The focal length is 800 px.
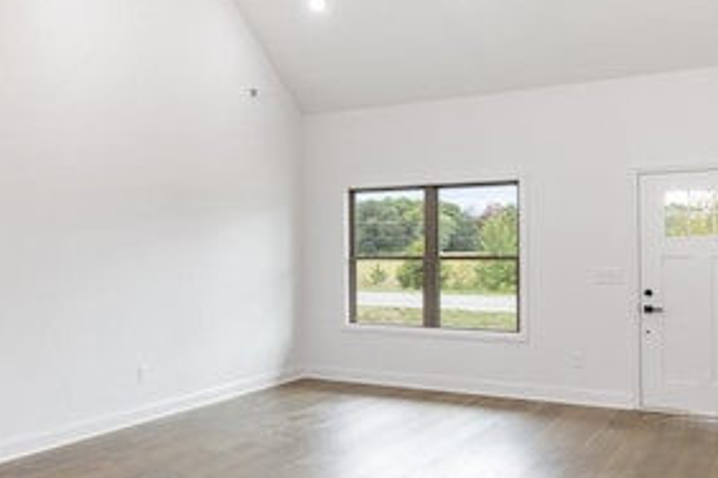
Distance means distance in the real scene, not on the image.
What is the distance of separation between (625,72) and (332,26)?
2519 mm

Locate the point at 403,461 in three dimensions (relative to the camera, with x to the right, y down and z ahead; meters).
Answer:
(0.25, 1.44, 5.29)

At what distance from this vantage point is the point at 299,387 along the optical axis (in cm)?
787

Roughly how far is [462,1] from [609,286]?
2743mm

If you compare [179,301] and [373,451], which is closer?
[373,451]

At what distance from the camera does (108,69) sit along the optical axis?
5767mm

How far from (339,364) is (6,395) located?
13.7 ft

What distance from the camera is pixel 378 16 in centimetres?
722

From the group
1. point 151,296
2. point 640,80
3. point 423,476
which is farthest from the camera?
point 640,80

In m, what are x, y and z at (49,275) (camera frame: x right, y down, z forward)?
(-2.12, 0.26, 5.18)

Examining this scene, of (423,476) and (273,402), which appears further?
(273,402)

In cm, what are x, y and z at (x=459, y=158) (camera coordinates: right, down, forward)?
(90, -77, 797)

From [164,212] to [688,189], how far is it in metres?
4.32

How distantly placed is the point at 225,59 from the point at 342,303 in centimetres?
282

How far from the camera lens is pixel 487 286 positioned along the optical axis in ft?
26.2

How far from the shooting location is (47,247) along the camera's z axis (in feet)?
16.9

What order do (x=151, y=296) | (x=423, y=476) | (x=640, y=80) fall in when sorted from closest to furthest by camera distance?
1. (x=423, y=476)
2. (x=151, y=296)
3. (x=640, y=80)

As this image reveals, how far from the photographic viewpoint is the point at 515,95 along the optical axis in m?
7.78

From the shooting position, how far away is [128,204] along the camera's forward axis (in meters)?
5.96

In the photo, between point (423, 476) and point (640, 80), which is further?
point (640, 80)

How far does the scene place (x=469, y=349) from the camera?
793 centimetres

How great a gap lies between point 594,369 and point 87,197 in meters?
4.62

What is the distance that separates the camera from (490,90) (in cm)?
781
